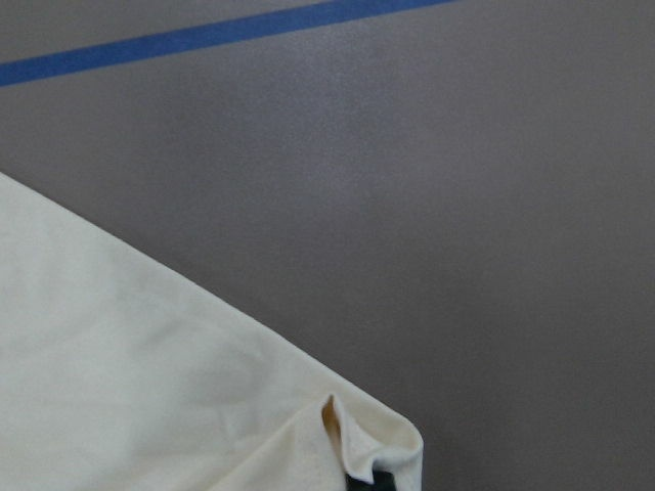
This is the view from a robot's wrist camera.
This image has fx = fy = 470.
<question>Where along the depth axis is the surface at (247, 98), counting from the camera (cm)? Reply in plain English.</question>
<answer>Roughly 19.2 cm from the viewpoint.</answer>
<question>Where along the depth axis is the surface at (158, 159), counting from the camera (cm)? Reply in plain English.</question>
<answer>Roughly 19.0 cm from the viewpoint.</answer>
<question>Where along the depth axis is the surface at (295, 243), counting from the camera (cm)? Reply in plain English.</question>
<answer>Roughly 18.3 cm from the viewpoint.</answer>
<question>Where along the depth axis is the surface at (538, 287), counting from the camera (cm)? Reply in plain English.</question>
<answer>Roughly 17.8 cm from the viewpoint.</answer>
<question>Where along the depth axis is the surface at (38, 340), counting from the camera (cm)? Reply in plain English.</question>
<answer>Roughly 18.0 cm from the viewpoint.</answer>
